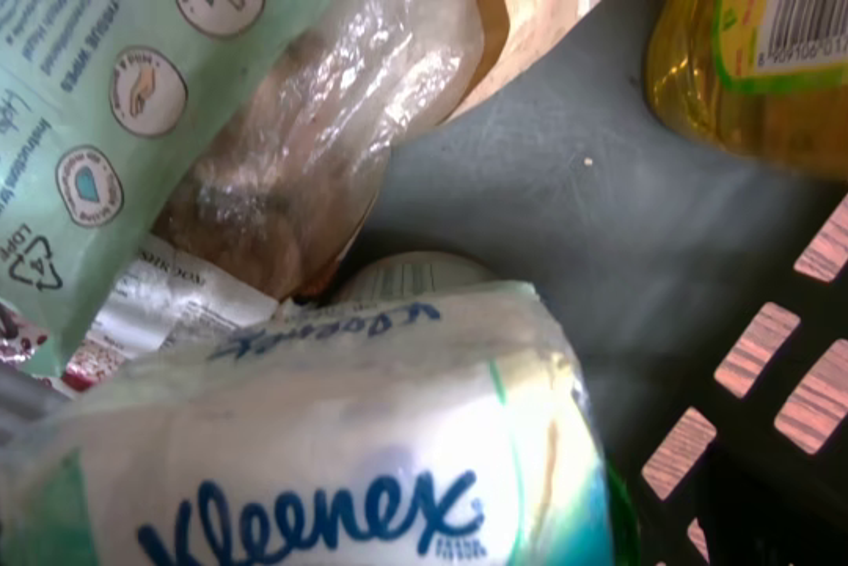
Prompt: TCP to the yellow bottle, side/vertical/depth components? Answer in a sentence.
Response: I'd say 6cm to the right, 7cm up and 2cm forward.

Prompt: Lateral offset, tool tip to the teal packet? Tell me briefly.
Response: 5cm to the left or so.

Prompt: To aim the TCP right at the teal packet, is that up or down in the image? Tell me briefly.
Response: Should be up.

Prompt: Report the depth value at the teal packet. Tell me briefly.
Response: Around 8cm.

